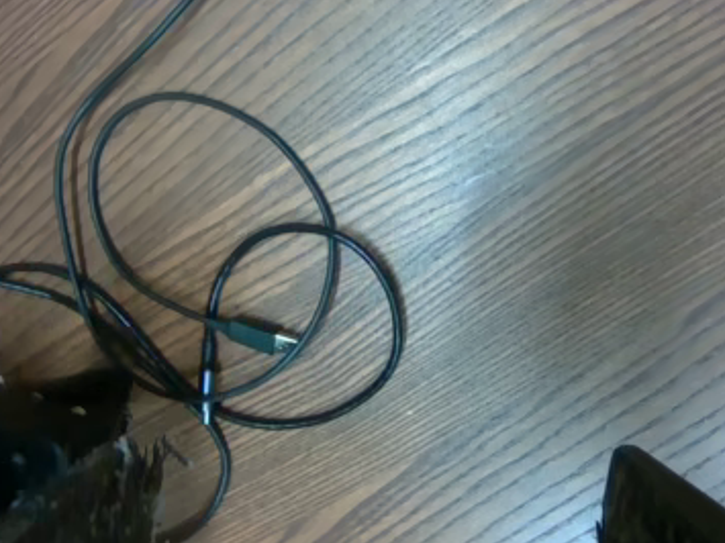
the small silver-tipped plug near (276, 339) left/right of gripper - left
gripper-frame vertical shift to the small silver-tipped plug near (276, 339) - 0.118 m down
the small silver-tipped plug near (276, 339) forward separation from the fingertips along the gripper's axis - 0.213 m
